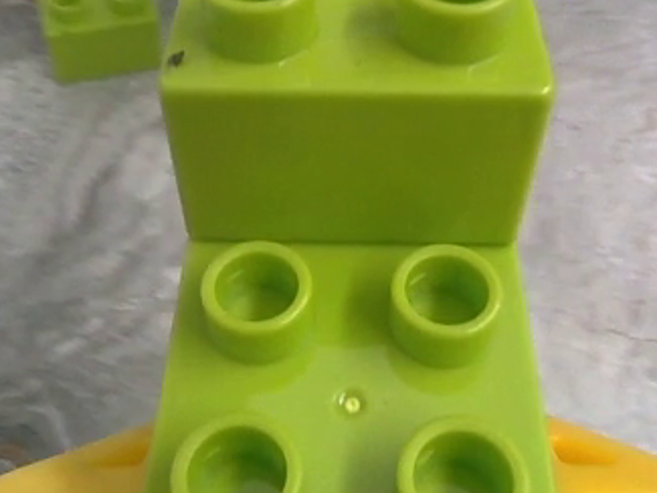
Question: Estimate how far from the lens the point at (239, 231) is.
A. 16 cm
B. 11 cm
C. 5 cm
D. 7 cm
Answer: D.

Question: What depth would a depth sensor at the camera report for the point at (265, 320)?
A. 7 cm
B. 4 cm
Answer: A.

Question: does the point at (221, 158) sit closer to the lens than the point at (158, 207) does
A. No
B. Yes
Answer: B.

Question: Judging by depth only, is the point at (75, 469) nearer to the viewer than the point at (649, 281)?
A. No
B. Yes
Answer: B.

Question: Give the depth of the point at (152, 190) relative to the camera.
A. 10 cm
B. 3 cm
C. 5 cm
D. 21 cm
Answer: D.

